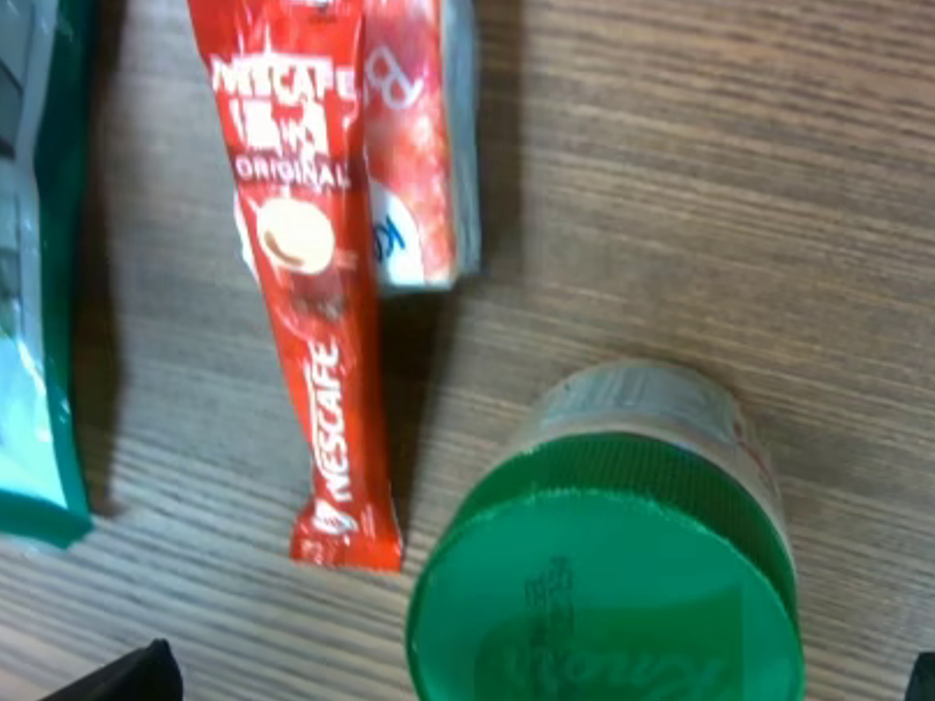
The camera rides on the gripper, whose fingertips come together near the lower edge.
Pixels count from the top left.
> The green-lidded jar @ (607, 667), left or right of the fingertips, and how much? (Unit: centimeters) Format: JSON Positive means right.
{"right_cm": 1}
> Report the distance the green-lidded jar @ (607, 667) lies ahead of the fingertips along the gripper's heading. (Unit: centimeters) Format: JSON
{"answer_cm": 2}
